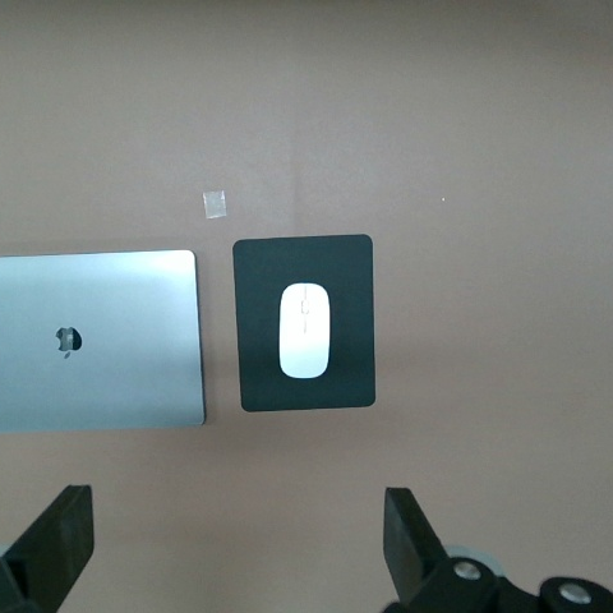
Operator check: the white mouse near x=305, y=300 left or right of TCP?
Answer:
right
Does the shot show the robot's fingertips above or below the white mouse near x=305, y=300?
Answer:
below
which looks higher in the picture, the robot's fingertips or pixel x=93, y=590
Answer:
the robot's fingertips
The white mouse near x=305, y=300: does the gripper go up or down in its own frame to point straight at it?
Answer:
up
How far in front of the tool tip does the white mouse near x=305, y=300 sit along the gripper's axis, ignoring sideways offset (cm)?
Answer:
42.7 cm
